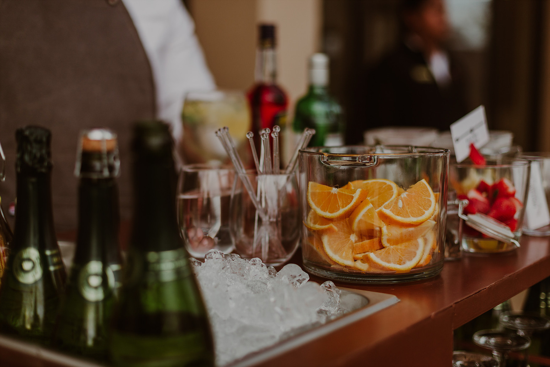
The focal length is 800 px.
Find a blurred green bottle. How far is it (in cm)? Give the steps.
Location: (93, 251)
Opposite edges: (85, 356), (103, 128)
Size in pixels = sqrt((103 - 85)^2 + (356 - 128)^2) = 229 px
Physical size ≈ 22.4 cm
Distance from the camera = focal length * physical size / size in pixels = 800 * 22.4 / 229 = 78.3 cm
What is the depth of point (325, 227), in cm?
98.5
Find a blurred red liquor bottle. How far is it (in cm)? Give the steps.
Location: (266, 87)
Opposite edges: (258, 148), (266, 24)
Size in pixels = sqrt((266 - 258)^2 + (148 - 24)^2) = 124 px
Physical size ≈ 25.1 cm
Distance from the camera = focal length * physical size / size in pixels = 800 * 25.1 / 124 = 161.9 cm
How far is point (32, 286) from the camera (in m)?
0.833
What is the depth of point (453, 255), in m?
1.120
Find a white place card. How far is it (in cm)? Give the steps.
Location: (469, 132)
Opposite edges: (456, 161), (483, 106)
Size in pixels = sqrt((483 - 456)^2 + (161 - 106)^2) = 61 px
Physical size ≈ 9.4 cm
Distance from the camera = focal length * physical size / size in pixels = 800 * 9.4 / 61 = 123.3 cm
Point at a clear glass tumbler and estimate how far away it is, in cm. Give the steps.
Location: (205, 208)
Opposite edges: (203, 257), (205, 164)
Size in pixels = sqrt((205 - 203)^2 + (257 - 164)^2) = 93 px
Physical size ≈ 13.0 cm
Distance from the camera = focal length * physical size / size in pixels = 800 * 13.0 / 93 = 111.8 cm
